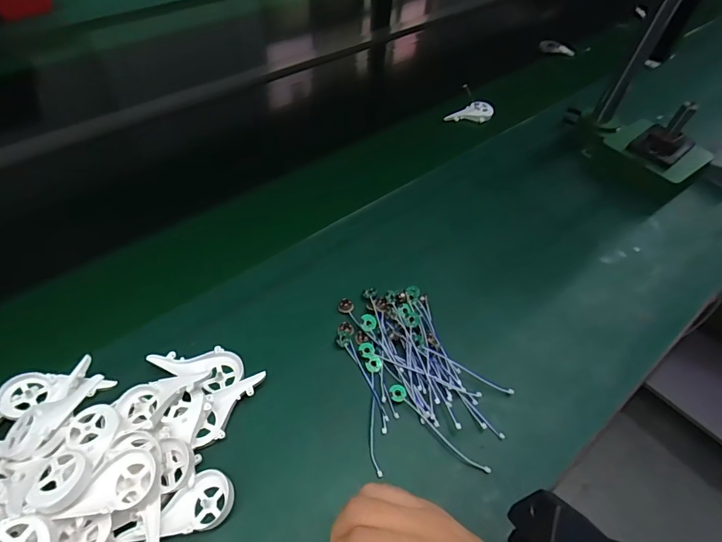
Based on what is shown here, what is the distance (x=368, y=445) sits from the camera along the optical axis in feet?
1.317

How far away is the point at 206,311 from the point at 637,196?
2.097 feet

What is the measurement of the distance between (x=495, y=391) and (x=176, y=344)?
0.342 metres

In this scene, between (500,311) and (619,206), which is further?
(619,206)

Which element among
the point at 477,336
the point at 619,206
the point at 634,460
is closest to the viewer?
the point at 477,336

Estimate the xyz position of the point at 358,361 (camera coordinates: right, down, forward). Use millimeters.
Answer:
(-3, 99, 455)

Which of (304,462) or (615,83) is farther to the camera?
(615,83)

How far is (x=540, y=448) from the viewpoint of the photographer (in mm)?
410

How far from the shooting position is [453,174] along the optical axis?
70.5cm

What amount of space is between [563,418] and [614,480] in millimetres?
957

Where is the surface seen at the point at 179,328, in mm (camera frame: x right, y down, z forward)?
(-204, 64, 460)

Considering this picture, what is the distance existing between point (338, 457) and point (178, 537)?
0.146 m

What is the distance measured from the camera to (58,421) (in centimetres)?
35.3

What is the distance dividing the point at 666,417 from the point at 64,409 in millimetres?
1415

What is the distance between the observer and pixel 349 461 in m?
0.393

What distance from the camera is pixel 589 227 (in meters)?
0.621

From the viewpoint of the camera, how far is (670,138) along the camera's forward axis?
67.7 cm

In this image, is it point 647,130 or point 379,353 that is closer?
point 379,353

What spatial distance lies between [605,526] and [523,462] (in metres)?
1.051

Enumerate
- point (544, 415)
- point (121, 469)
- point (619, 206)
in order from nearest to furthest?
point (121, 469) < point (544, 415) < point (619, 206)

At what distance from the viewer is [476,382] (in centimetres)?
44.5

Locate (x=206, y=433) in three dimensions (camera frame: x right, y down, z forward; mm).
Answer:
(-150, 157, 399)

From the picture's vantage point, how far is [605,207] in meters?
0.653
